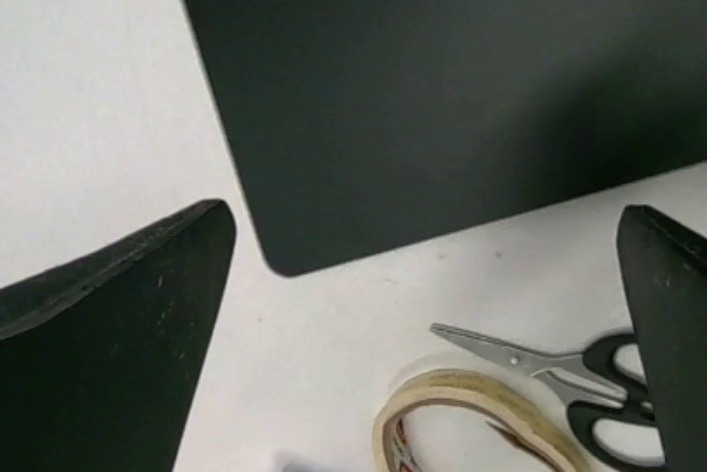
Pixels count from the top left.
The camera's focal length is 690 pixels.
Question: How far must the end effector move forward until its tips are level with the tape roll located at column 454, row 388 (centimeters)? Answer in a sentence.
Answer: For the fingertips to be even with the tape roll located at column 454, row 388, the arm must advance 1.7 centimeters.

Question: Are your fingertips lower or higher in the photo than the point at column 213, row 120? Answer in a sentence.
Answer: In the photo, the fingertips appear lower than the point at column 213, row 120.

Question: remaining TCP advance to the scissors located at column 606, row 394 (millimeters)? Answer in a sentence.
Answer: Along where the gripper points, the separation between its tips and the scissors located at column 606, row 394 is 16 millimeters.

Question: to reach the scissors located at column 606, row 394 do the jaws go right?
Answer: yes

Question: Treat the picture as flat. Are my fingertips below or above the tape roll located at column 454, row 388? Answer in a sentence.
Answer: The fingertips appear above the tape roll located at column 454, row 388 in the picture.

